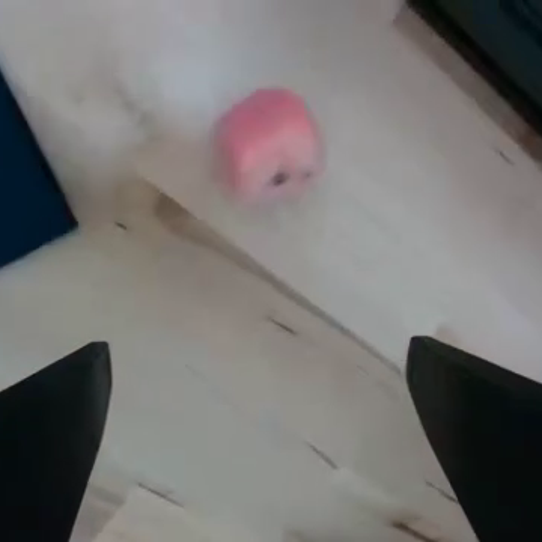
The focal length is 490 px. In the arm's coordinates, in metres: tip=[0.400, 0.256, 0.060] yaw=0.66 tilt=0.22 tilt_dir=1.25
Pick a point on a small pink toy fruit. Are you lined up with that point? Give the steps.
Small pink toy fruit: at (265, 130)
Going straight down, the gripper lands at: (209, 289)
Offset right in the image ≈ 0.011 m
Offset up in the image ≈ 0.051 m
Image right, in the arm's axes = (cos(yaw), sin(yaw)) = (cos(0.66), sin(0.66)) = (0.790, 0.613)
Image up, in the arm's axes = (-sin(yaw), cos(yaw)) = (-0.613, 0.790)
Move = offset right * image right + offset up * image up = 0.011 * (0.790, 0.613) + 0.051 * (-0.613, 0.790) = (-0.023, 0.047) m
Goal = tip + move = (0.400, 0.256) + (-0.023, 0.047) = (0.377, 0.303) m
Distance to move = sqrt((-0.023)^2 + 0.047^2) = 0.052 m
Lined up (within 0.02 m)? 0.052 >= 0.02, so no
